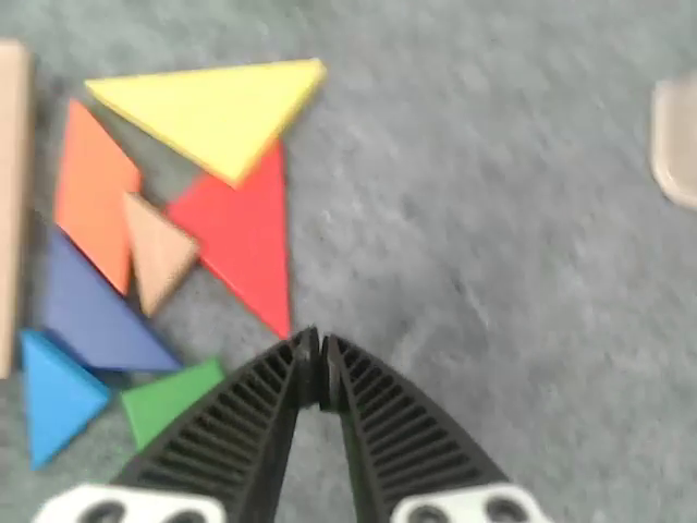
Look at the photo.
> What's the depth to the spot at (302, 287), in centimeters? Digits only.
20.8
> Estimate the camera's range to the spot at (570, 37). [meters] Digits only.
0.273
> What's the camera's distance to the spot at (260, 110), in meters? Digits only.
0.209
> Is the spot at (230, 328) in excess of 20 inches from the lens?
No
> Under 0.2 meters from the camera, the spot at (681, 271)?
No
